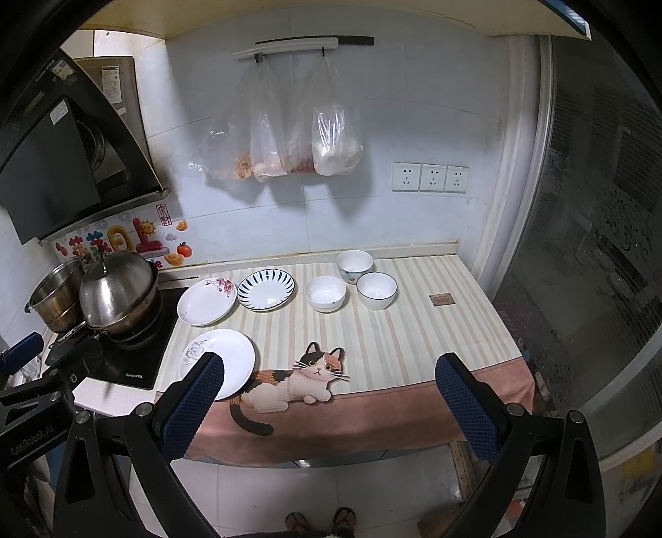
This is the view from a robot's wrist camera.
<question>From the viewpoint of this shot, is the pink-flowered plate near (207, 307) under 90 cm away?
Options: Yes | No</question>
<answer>Yes</answer>
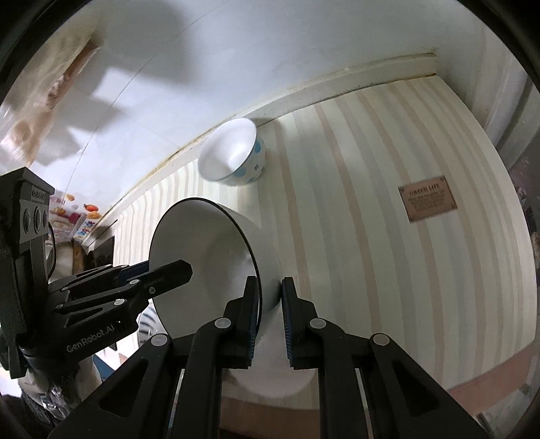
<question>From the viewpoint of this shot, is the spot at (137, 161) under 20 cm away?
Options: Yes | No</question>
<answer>No</answer>
